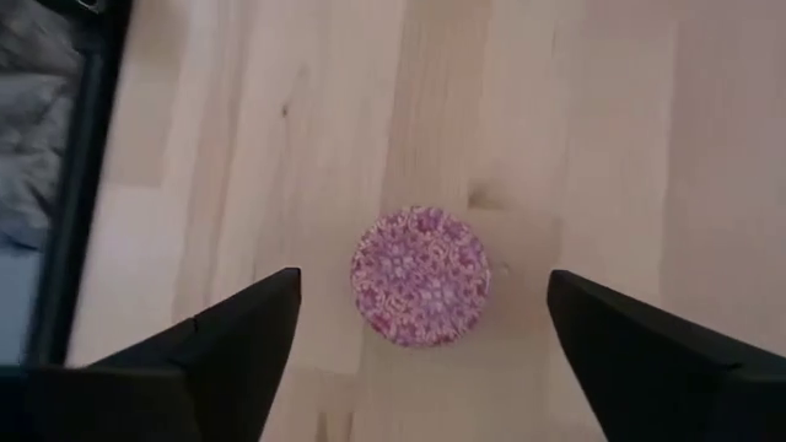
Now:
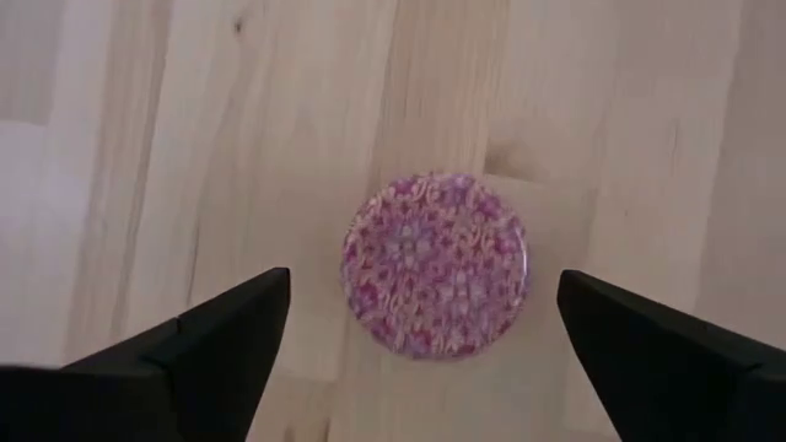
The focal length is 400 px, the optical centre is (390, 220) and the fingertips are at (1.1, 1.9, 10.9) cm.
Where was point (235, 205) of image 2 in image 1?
[281, 240]
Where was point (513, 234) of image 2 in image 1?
[474, 250]
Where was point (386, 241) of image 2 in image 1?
[381, 257]
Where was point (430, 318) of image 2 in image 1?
[414, 314]
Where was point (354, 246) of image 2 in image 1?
[359, 262]
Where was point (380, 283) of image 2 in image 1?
[377, 288]
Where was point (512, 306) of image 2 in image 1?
[476, 304]
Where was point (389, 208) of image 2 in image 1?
[383, 233]
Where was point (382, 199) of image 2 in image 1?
[377, 227]
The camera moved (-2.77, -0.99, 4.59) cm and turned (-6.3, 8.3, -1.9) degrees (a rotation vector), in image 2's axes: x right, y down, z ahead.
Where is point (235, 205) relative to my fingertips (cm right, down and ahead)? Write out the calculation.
Match in image 1: (281, 240)
Lens distortion: small
Corrected for the turn = (281, 240) rotated by (6.3, -8.3, 1.9) degrees = (216, 191)
Disparity in x = 216 − 235 = -19 px
Pixels from centre = 216 − 390 = -174 px
Depth = (focal length × move right − pixels from centre × move ahead) / disparity = (400 × (-2.77) − (-174) × 4.59) / (-19) = (-1108 − (-798.66)) / (-19) = -309.34 / (-19) = 16.3 cm
Right of the camera = (x − centre x) × depth / focal length = (235 − 390) × 16.3 / 400 = -6.3 cm
Down from the camera = (y − centre y) × depth / focal length = (205 − 220) × 16.3 / 400 = -0.6 cm
From the fingertips = (right, down, depth) − fingertips = (-6.3, -0.6, 16.3) − (1.1, 1.9, 10.9) = (-7.4, -2.5, 5.4) cm
Between the fingers? no
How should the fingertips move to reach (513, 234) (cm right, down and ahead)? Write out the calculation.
Match in image 1: (474, 250)
Lens distortion: small
Corrected for the turn = (474, 250) rotated by (6.3, -8.3, 1.9) degrees = (414, 207)
Disparity in x = 414 − 513 = -99 px
Pixels from centre = 414 − 390 = 24 px
Depth = (focal length × move right − pixels from centre × move ahead) / disparity = (400 × (-2.77) − 24 × 4.59) / (-99) = (-1108 − 110.16) / (-99) = -1218.16 / (-99) = 12.3 cm
Right of the camera = (x − centre x) × depth / focal length = (513 − 390) × 12.3 / 400 = 3.8 cm
Down from the camera = (y − centre y) × depth / focal length = (234 − 220) × 12.3 / 400 = 0.4 cm
From the fingertips = (right, down, depth) − fingertips = (3.8, 0.4, 12.3) − (1.1, 1.9, 10.9) = (2.7, -1.5, 1.4) cm
Between the fingers? no
